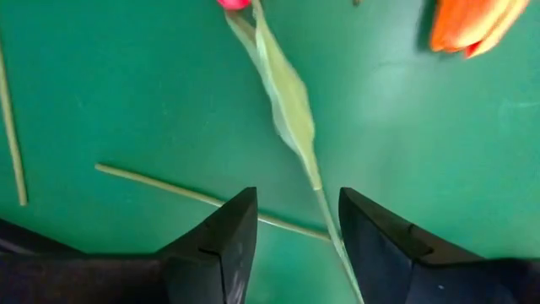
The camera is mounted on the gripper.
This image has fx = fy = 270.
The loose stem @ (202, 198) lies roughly 4.7 inches from the fingertips.
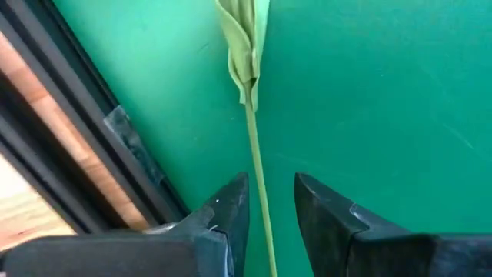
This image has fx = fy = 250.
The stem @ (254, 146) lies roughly 2.1 inches from the fingertips.
